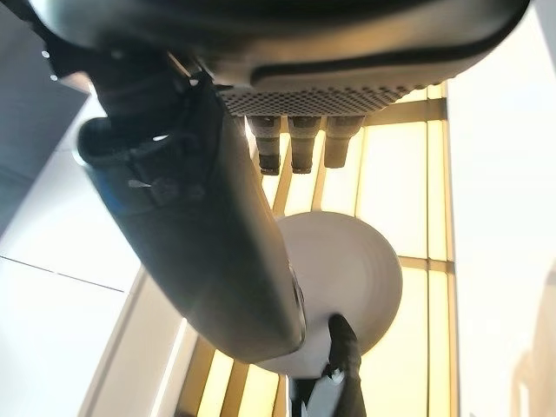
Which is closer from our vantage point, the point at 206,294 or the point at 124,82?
the point at 124,82

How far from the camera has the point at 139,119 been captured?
0.051 meters

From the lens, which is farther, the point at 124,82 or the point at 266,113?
the point at 266,113

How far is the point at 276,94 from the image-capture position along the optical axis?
0.229ft

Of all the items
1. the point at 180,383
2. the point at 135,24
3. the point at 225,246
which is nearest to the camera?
the point at 135,24

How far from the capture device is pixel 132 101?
0.050 metres

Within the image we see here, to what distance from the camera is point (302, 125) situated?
0.125 meters

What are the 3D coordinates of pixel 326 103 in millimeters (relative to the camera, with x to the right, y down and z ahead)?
(14, -32, 74)

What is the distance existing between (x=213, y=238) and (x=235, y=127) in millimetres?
26

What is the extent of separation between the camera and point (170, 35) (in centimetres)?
4.4

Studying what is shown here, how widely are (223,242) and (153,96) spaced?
0.110 ft

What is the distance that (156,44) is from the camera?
46mm

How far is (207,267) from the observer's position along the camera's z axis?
0.217ft

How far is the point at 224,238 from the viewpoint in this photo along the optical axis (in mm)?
63

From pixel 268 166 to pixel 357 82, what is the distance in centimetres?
10.5

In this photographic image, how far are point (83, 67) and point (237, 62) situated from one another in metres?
0.027

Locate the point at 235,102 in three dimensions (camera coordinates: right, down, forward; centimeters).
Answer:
(-1.3, -3.5, 7.9)

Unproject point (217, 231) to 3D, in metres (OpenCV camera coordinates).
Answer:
(-0.014, 0.003, 0.062)

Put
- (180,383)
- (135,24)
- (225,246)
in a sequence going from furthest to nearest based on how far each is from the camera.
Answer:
1. (180,383)
2. (225,246)
3. (135,24)

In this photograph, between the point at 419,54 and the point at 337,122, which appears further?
the point at 337,122

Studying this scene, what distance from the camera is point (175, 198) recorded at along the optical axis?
5.5 centimetres

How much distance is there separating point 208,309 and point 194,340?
0.946 m
